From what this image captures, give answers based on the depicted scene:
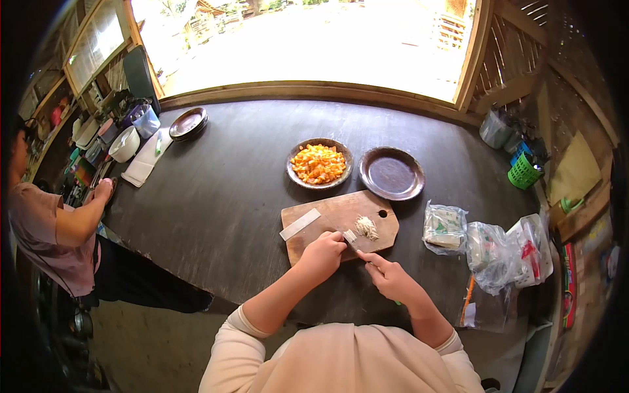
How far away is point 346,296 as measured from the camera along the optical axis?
393 millimetres

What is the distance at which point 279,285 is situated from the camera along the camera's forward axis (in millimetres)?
322

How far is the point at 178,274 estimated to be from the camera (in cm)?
42.1

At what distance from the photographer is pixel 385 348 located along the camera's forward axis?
0.696 ft

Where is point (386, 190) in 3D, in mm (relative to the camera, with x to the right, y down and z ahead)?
(179, -11, 508)

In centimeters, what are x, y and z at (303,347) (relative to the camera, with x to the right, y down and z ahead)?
(-2.1, 22.9, 23.8)

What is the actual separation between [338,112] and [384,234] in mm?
496

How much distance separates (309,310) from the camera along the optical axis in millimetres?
379

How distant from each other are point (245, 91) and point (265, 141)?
0.409 meters

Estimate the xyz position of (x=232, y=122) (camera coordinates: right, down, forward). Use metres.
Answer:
(-0.353, -0.295, 0.748)

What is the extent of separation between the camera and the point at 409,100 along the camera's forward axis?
71.5 centimetres

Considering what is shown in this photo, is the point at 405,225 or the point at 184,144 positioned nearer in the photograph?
the point at 405,225

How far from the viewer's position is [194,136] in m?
0.687

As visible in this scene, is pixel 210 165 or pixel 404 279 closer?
pixel 404 279

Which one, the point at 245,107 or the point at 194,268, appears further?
the point at 245,107

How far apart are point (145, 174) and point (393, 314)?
0.996 m

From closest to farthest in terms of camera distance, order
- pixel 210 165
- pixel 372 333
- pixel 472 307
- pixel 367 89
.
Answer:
1. pixel 372 333
2. pixel 472 307
3. pixel 210 165
4. pixel 367 89

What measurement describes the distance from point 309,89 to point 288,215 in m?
0.587

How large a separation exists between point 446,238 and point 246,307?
0.464 m

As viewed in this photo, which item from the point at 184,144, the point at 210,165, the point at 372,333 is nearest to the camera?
the point at 372,333

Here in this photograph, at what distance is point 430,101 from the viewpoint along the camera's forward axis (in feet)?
2.339

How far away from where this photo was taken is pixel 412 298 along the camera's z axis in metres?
0.305

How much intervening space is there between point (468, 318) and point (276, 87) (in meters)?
1.085
